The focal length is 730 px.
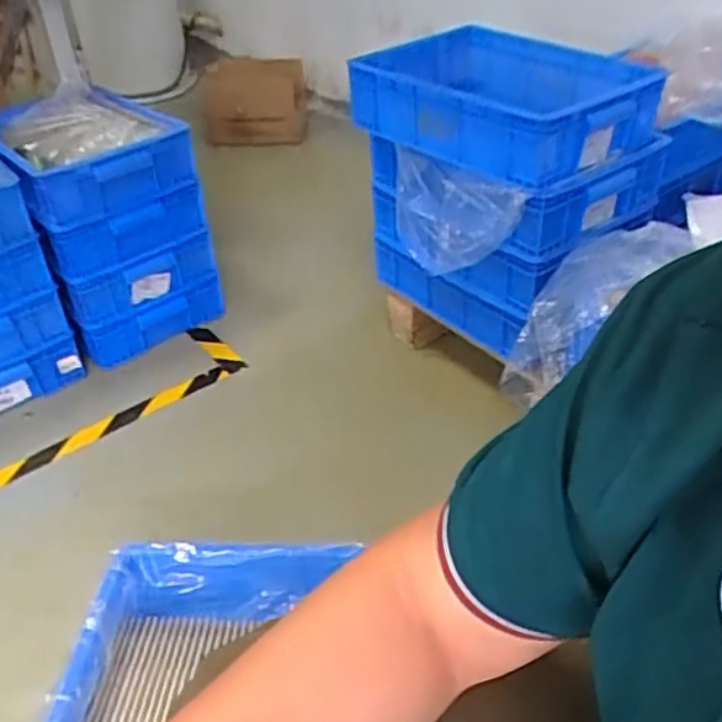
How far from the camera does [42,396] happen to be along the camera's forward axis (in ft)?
4.41

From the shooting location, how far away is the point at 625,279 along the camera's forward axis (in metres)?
0.94

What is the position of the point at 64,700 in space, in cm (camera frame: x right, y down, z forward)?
(-32.8, 37.5, 80.8)

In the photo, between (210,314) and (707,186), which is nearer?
(707,186)

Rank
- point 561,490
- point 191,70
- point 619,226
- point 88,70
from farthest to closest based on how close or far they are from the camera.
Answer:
point 191,70 > point 88,70 > point 619,226 > point 561,490

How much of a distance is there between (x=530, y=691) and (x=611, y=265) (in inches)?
26.47

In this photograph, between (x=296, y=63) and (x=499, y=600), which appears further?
(x=296, y=63)

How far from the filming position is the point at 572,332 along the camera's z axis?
36.73 inches

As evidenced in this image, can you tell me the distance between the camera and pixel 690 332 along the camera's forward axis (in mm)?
254

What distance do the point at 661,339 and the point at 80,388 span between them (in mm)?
1273

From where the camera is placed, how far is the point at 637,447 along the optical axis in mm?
260

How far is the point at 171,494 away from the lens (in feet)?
4.52

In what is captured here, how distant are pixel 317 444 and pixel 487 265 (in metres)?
0.60

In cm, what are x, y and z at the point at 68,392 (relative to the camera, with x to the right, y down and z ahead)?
(-54.1, 5.8, 135.2)

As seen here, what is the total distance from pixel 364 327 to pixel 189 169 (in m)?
0.47

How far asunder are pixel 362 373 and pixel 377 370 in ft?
0.11

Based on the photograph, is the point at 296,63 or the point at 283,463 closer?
the point at 283,463

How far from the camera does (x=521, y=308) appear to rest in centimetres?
113.2

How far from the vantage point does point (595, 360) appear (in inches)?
11.50

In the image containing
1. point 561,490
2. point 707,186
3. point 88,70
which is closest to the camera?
point 561,490

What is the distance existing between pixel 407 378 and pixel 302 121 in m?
1.22

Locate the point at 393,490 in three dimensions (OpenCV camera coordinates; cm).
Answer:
(7.2, 28.8, 162.2)

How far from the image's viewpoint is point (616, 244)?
1.01 metres
